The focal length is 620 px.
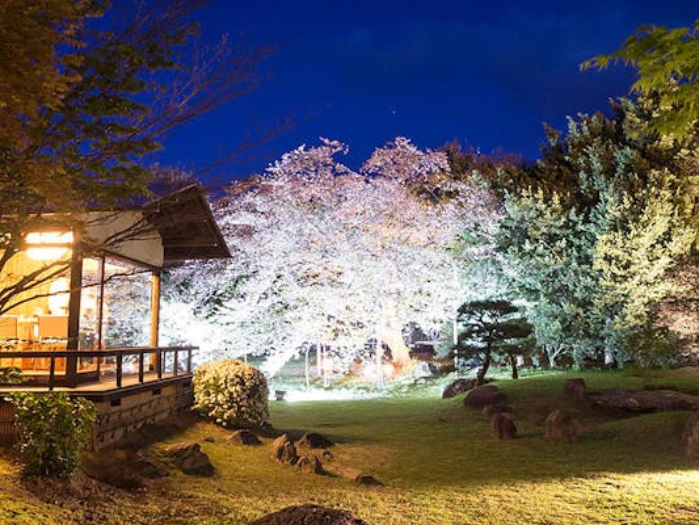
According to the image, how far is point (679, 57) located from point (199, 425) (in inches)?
346

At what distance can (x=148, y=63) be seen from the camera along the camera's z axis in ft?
18.3

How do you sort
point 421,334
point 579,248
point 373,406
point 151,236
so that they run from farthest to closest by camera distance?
point 421,334 > point 579,248 > point 373,406 > point 151,236

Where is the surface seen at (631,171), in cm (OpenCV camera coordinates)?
(897, -292, 2061)

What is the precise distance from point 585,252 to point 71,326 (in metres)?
16.0

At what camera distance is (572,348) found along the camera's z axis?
19.9m

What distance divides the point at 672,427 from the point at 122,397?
8.73 m

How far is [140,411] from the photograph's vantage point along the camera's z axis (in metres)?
9.30

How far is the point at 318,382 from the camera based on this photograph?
71.5 feet

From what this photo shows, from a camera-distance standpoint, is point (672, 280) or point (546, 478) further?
point (672, 280)

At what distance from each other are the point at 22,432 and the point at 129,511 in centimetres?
180

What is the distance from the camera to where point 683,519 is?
614cm

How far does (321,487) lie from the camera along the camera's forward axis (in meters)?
7.42

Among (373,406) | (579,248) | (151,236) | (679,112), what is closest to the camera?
(679,112)

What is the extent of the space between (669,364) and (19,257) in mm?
16977

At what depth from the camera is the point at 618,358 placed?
1913cm

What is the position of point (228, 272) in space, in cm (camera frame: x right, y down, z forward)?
(-402, 33, 2030)

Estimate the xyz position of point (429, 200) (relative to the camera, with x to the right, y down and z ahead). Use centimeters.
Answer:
(308, -243, 2446)

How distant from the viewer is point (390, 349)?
25045 millimetres

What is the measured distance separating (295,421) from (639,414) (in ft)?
22.2

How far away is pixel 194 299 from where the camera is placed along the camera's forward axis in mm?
20038

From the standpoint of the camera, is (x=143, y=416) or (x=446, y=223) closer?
(x=143, y=416)

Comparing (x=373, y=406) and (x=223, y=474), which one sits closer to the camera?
(x=223, y=474)
